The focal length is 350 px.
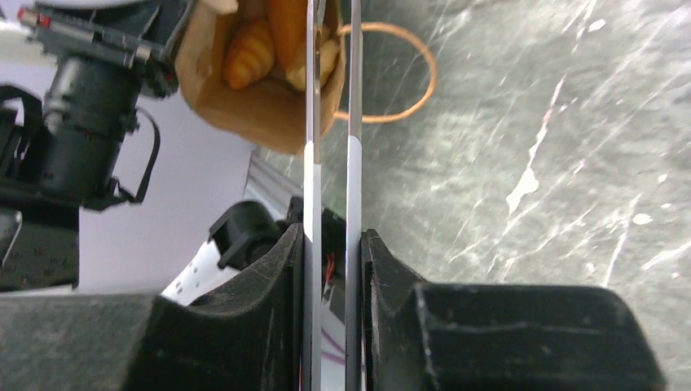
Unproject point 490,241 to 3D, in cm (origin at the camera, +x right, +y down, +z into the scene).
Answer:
(12.4, 4.3, 31.6)

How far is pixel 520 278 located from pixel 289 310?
0.839 ft

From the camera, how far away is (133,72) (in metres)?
0.284

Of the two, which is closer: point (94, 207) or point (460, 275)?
point (94, 207)

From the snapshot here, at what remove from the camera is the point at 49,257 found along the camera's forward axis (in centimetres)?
27.8

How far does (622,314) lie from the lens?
32 mm

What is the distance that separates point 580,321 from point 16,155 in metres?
0.344

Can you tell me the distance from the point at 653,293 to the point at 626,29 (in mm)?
179

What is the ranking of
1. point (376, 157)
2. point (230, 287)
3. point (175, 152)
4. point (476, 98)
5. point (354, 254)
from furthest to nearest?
point (175, 152), point (376, 157), point (476, 98), point (354, 254), point (230, 287)

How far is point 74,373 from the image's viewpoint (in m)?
0.030

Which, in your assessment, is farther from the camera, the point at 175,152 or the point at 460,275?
the point at 175,152

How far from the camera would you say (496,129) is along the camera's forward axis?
31.4 centimetres

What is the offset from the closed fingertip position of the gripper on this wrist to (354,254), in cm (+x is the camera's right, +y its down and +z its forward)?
(0.7, 0.3, -2.1)

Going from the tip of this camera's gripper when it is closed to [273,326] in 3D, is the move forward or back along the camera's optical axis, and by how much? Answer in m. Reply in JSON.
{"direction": "back", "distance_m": 0.071}

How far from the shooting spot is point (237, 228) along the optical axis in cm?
41.0

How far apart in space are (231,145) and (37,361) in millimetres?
697

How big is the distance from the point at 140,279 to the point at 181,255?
0.082 m

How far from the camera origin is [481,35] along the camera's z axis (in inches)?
12.85

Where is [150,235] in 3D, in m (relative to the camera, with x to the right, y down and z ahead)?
(-0.374, 0.076, 0.651)

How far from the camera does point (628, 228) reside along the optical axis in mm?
238

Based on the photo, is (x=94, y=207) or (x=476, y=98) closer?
(x=94, y=207)

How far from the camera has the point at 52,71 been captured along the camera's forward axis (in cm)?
49.0

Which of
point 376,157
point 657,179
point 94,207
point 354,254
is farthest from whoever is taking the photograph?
point 376,157

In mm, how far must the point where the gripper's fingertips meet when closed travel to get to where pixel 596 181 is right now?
212

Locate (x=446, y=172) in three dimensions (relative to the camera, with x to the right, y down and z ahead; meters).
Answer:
(0.095, -0.022, 0.355)

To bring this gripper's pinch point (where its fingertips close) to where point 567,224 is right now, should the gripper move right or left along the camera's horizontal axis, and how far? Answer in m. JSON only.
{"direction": "right", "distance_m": 0.170}
